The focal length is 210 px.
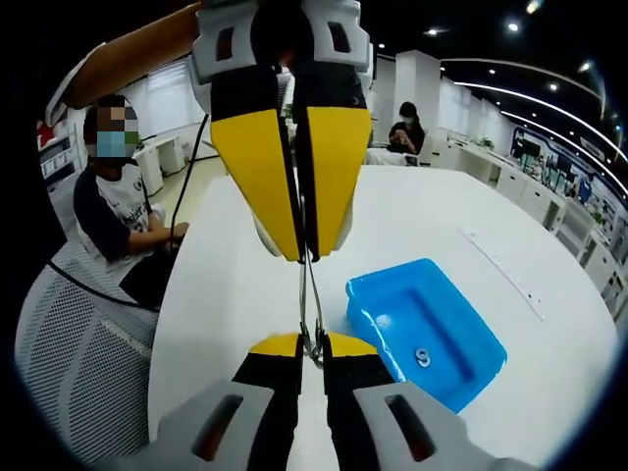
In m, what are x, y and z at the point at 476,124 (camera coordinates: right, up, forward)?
(4.409, 3.189, 3.742)

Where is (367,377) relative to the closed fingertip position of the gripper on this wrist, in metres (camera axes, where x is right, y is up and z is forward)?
(0.015, 0.011, -0.063)

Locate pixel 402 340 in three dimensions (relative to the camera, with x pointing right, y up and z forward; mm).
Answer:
(97, -112, 197)

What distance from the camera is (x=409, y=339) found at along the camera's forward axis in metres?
0.198

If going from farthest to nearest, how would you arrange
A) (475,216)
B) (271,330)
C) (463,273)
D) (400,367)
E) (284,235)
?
(475,216)
(463,273)
(271,330)
(400,367)
(284,235)

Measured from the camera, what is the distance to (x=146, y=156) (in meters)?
2.162

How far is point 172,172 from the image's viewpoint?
3.218 metres

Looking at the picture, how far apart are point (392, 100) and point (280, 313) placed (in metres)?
4.953

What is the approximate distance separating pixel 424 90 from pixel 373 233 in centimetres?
447.5

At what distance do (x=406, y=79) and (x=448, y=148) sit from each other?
1869 millimetres

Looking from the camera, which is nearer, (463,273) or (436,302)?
(436,302)

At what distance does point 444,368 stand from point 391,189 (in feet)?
1.582

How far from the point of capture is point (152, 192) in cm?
246.7

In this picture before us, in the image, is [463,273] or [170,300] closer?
[170,300]

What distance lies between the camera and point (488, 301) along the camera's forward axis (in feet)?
0.750

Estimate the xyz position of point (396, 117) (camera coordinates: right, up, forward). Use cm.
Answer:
(171.3, 260.1, 360.3)

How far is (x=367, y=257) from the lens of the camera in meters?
0.315

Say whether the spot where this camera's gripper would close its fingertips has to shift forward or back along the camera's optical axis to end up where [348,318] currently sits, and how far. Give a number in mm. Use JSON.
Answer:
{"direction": "forward", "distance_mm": 93}

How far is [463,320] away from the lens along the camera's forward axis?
0.572ft

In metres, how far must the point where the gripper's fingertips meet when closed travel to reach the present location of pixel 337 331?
0.099

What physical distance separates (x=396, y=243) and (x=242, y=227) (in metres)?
0.285

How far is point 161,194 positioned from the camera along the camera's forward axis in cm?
247.5

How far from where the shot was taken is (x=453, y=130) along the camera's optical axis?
151.93 inches

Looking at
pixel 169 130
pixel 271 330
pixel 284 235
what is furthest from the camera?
pixel 169 130

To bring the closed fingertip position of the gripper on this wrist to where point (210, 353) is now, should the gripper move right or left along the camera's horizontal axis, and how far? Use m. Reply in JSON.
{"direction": "left", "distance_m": 0.118}

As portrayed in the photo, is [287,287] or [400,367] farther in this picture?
[287,287]

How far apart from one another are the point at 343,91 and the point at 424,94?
15.361 ft
